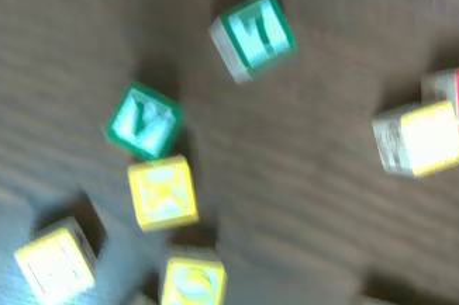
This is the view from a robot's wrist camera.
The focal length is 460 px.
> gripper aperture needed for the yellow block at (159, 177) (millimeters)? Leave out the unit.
30
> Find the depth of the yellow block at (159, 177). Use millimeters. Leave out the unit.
229
